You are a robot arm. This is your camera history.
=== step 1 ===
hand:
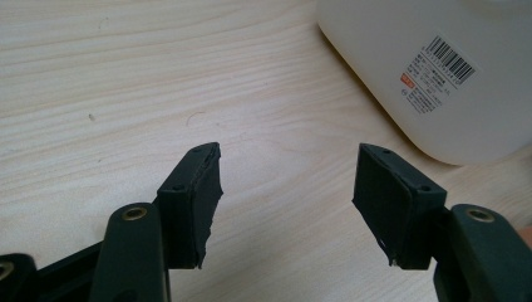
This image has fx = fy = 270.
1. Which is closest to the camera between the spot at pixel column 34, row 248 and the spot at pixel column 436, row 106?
The spot at pixel column 34, row 248.
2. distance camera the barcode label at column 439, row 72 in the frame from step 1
5.2 in.
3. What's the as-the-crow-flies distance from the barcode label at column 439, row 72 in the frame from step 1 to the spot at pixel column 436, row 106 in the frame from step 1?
0.7 in.
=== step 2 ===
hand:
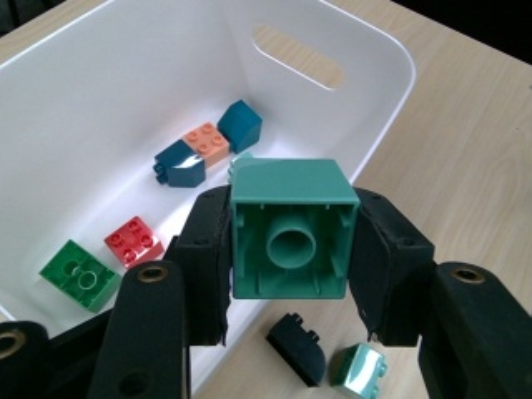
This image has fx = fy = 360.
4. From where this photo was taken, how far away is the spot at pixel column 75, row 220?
11.4 in.
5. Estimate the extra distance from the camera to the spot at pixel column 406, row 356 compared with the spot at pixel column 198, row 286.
8.1 in.
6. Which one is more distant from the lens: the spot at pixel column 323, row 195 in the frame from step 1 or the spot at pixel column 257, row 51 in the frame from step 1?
The spot at pixel column 257, row 51 in the frame from step 1.
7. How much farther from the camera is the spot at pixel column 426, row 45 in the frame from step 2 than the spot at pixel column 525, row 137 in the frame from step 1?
12.8 in.
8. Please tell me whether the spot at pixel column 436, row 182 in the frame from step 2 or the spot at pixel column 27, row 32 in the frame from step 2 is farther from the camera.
The spot at pixel column 27, row 32 in the frame from step 2.
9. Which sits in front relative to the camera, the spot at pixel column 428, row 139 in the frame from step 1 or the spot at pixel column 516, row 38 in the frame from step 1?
The spot at pixel column 516, row 38 in the frame from step 1.
